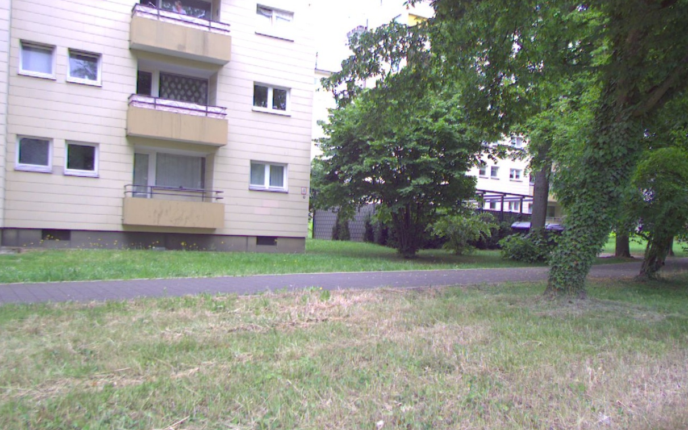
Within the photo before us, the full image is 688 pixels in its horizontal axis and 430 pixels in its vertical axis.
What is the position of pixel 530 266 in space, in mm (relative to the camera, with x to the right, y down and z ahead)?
(5428, 1460, 16650)

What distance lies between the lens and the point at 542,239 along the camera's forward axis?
1991 cm

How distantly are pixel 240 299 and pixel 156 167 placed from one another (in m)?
12.0

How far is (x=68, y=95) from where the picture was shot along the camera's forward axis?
54.1 ft

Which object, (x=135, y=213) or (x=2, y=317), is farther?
(x=135, y=213)

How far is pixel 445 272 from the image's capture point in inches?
539

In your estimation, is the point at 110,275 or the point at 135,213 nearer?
the point at 110,275

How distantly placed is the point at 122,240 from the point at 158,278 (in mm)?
7670

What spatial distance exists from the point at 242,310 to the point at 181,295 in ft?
4.39

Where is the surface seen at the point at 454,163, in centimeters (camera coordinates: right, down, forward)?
(341, -153, 1768)

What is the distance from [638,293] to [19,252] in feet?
45.9

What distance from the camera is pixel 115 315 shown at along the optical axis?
634 centimetres

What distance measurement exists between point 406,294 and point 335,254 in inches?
363

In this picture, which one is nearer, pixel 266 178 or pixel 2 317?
pixel 2 317

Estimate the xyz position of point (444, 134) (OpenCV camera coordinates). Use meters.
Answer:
(3.03, -2.32, 17.20)

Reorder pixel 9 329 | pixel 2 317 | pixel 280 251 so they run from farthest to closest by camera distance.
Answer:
1. pixel 280 251
2. pixel 2 317
3. pixel 9 329

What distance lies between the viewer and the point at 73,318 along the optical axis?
5.96 m

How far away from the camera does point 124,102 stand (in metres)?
17.3

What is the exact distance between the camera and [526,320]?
23.2 ft

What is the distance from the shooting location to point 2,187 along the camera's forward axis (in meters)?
15.2

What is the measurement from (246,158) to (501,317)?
13.7m

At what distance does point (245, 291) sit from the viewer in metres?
8.92

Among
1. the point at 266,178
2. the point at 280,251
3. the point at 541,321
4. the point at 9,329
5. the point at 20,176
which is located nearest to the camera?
the point at 9,329
